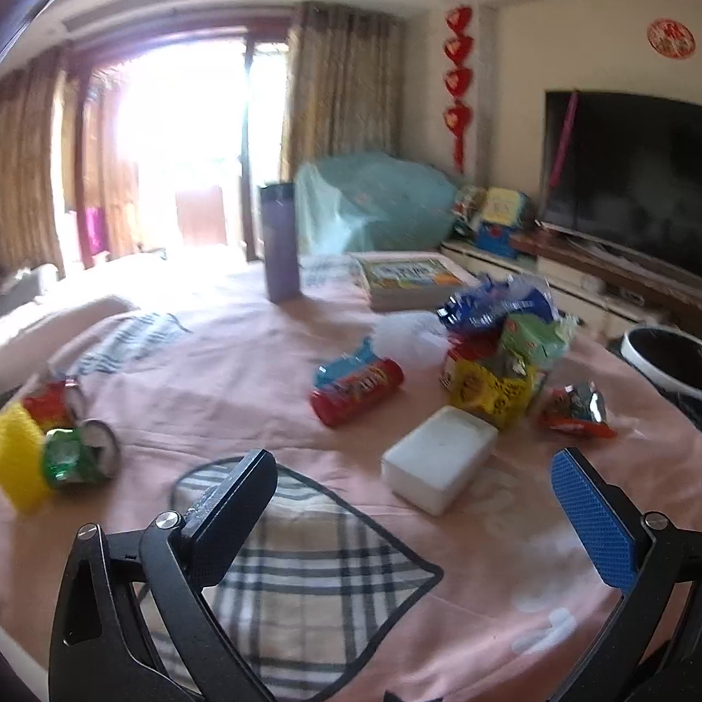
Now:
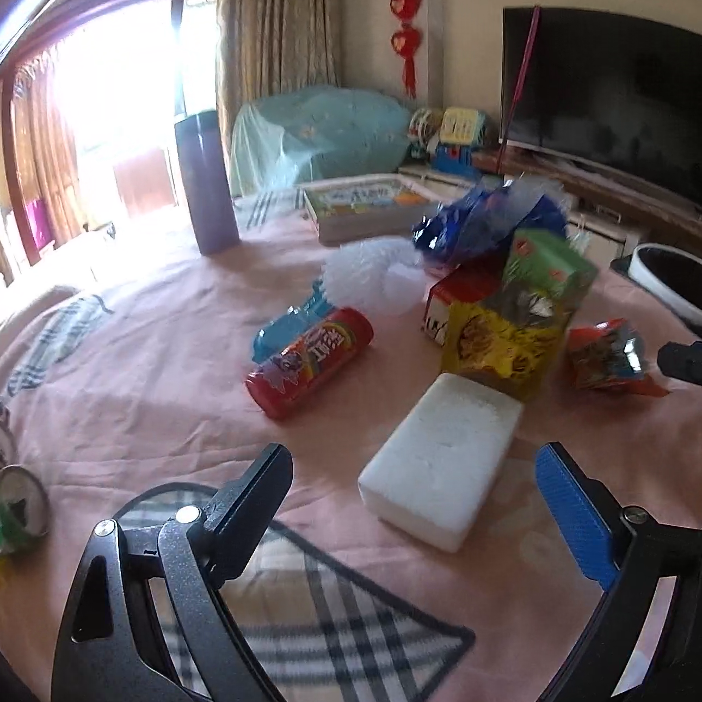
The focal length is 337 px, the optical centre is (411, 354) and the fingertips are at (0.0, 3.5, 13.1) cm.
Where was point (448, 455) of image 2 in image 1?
[442, 450]
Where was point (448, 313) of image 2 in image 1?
[455, 367]
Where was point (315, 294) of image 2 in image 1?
[365, 348]
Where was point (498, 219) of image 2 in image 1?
[498, 305]
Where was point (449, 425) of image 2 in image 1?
[446, 434]
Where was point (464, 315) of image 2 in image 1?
[466, 369]
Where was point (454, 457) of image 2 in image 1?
[445, 452]
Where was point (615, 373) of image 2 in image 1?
[575, 418]
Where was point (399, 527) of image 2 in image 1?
[404, 497]
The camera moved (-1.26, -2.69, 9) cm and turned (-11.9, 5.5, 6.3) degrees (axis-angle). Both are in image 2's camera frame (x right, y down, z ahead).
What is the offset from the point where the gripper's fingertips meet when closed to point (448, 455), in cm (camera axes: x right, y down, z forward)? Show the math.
Match in image 1: (442, 450)
Lens distortion: small
Corrected for the turn = (442, 450) rotated by (11.9, -5.5, -6.3) degrees = (415, 375)
Parallax in y = 375 - 455 = -80 px
Pixels from centre = 375 - 354 = 21 px
Depth = (focal length * move down - pixels from centre * move ahead) / parallax = (337 * (-2.69) - 21 * 9) / (-80) = (-906.53 - 189) / (-80) = -1095.53 / (-80) = 13.7 cm
Right of the camera: about 1.6 cm
Down from the camera: about 4.3 cm
From the fingertips = (right, down, depth) - fingertips = (1.6, 4.3, 13.7) - (0.0, 3.5, 13.1) = (1.6, 0.8, 0.6) cm
If I closed now, would that point be between the fingertips? yes
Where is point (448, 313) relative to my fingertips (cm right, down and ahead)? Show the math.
Match in image 1: (455, 367)
Lens distortion: small
Corrected for the turn = (455, 367) rotated by (11.9, -5.5, -6.3) degrees = (420, 294)
Parallax in x = 420 - 448 = -28 px
Pixels from centre = 420 - 411 = 9 px
Depth = (focal length * move right - pixels from centre * move ahead) / parallax = (337 * (-1.26) - 9 * 9) / (-28) = (-424.62 - 81) / (-28) = -505.62 / (-28) = 18.1 cm
Right of the camera = (x - centre x) * depth / focal length = (448 - 411) * 18.1 / 337 = 2.0 cm
Down from the camera = (y - centre y) * depth / focal length = (313 - 354) * 18.1 / 337 = -2.2 cm
From the fingertips = (right, down, depth) - fingertips = (2.0, -2.2, 18.1) - (0.0, 3.5, 13.1) = (2.0, -5.7, 5.0) cm
If I closed now, would that point be between the fingertips? no
